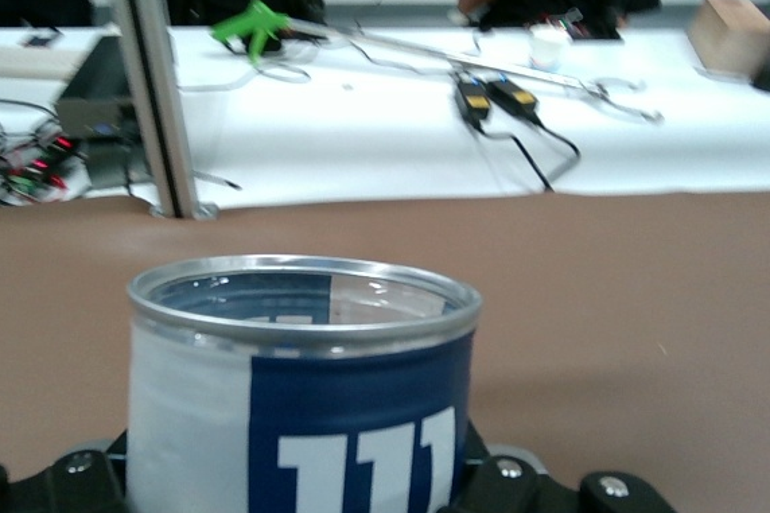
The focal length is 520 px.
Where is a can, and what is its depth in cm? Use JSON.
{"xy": [299, 381], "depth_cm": 9.6}
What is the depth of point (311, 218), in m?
0.652
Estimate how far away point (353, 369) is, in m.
0.098
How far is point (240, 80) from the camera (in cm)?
99.9
